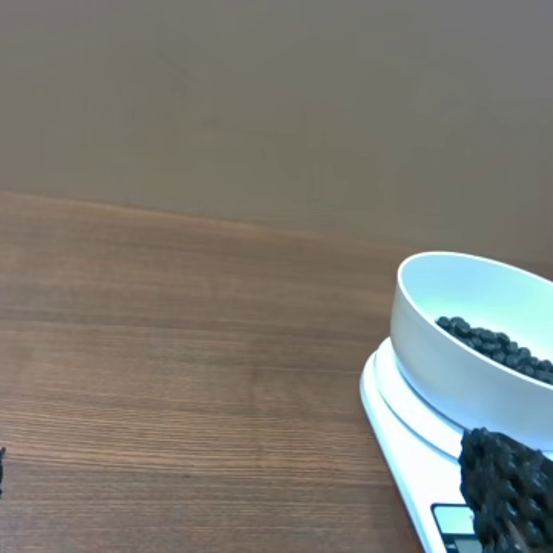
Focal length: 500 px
Query: Relative to my fingertips, how far to the side is the scale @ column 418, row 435, in inches? Just the number. Positive means right.
Result: 4.4
Query: How far away along the pointing direction is the scale from the gripper fingertips, in inches? Just the number.
Result: 6.7
